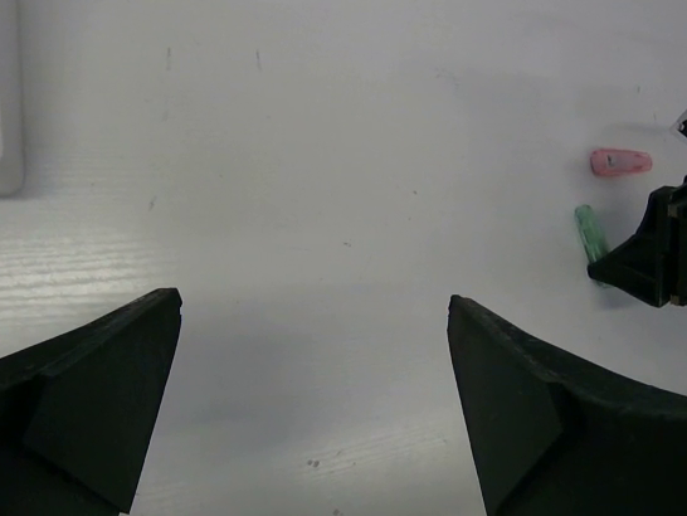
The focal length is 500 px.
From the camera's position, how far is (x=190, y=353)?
0.323 meters

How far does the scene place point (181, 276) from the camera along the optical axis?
325mm

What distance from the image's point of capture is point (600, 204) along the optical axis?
0.505 metres

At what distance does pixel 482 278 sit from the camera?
43.1 centimetres

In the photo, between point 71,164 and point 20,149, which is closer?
point 20,149

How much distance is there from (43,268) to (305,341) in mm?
175

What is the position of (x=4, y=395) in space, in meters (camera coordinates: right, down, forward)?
(-0.049, 0.020, 0.070)

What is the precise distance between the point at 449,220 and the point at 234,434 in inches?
9.43

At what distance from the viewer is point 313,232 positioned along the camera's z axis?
14.49 inches

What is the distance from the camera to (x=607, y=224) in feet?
1.659

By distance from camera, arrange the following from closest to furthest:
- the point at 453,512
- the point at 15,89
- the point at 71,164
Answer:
the point at 15,89, the point at 71,164, the point at 453,512

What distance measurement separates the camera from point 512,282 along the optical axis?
44.5 centimetres

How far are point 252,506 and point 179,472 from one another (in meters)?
0.056

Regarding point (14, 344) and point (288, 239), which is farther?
point (288, 239)

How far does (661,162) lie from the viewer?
553 millimetres

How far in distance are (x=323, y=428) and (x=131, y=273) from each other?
172mm

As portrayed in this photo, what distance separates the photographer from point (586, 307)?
48.2cm

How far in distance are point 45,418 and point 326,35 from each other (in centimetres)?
37.0

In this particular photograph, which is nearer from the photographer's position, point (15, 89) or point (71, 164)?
point (15, 89)

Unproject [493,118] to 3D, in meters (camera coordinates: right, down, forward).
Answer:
(0.138, -0.128, 0.454)

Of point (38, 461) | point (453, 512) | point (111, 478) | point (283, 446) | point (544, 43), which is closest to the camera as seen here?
point (38, 461)

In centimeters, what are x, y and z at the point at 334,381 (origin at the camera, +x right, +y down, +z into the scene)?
(-0.7, 9.1, 36.5)

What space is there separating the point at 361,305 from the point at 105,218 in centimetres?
19.0
